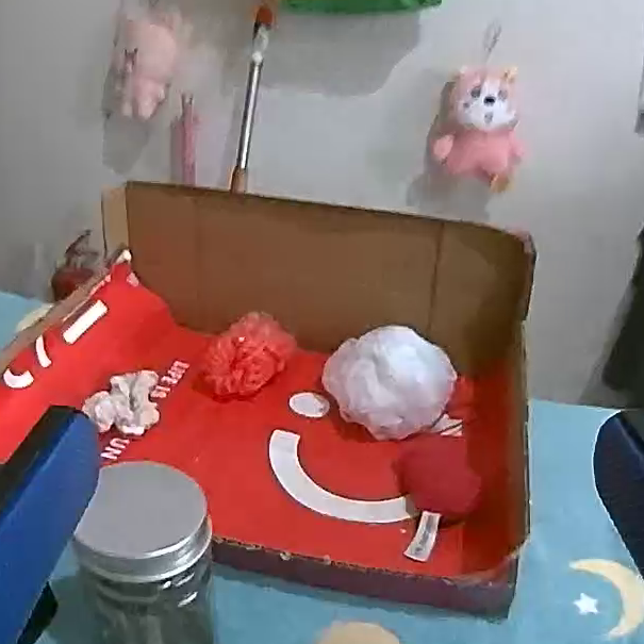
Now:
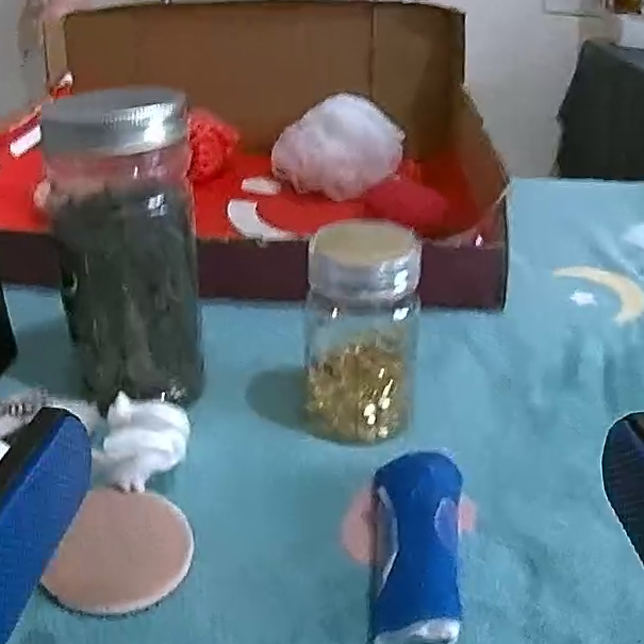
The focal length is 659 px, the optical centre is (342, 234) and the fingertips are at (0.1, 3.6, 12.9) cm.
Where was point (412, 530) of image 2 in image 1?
out of view
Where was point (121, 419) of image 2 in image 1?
out of view
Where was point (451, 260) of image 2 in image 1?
[461, 592]
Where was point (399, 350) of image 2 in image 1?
out of view
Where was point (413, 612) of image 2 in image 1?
out of view
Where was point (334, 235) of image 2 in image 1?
[333, 643]
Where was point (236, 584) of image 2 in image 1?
out of view
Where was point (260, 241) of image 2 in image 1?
[283, 554]
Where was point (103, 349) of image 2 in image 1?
[128, 643]
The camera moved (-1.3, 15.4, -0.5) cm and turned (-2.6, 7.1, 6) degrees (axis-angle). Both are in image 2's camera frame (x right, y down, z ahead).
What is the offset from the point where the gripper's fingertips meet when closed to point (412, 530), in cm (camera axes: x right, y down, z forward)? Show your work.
Match in image 1: out of view, so can't triangulate
Estimated depth ≈ 18.7 cm
Right of the camera ≈ 2.1 cm
Down from the camera ≈ 9.1 cm
From the fingertips = (right, down, depth) − fingertips = (2.1, 9.1, 18.7) − (0.1, 3.6, 12.9) = (2.0, 5.5, 5.8) cm
Between the fingers? no
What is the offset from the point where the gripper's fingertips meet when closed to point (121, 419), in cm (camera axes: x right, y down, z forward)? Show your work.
Match in image 1: out of view, so can't triangulate
Estimated depth ≈ 22.8 cm
Right of the camera ≈ -8.2 cm
Down from the camera ≈ 6.9 cm
From the fingertips = (right, down, depth) − fingertips = (-8.2, 6.9, 22.8) − (0.1, 3.6, 12.9) = (-8.3, 3.3, 9.9) cm
Between the fingers? no
